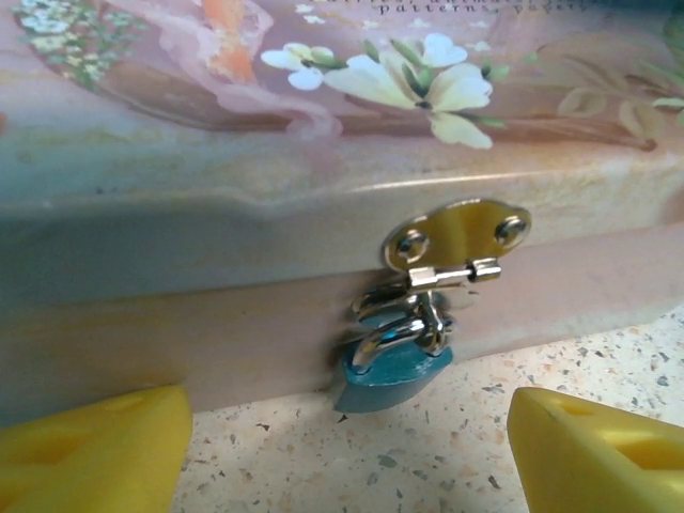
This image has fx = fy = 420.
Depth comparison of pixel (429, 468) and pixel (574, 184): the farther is pixel (429, 468).
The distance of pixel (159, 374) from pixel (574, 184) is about 83 mm.
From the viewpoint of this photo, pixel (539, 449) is 80 mm away.
